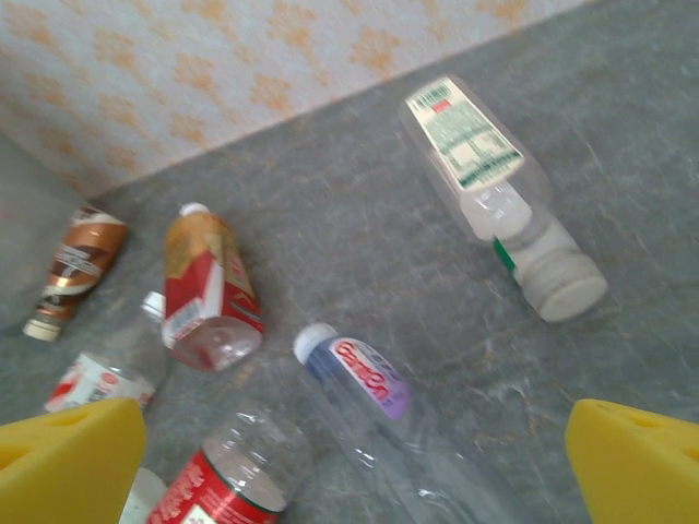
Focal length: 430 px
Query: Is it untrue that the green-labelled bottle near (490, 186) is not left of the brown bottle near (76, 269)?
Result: No.
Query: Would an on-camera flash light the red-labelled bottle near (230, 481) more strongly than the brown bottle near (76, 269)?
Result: Yes.
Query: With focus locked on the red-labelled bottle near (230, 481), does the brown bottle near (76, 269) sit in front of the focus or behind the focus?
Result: Behind the focus.
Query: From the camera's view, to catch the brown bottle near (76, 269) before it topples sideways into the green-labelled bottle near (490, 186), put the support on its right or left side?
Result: Right.
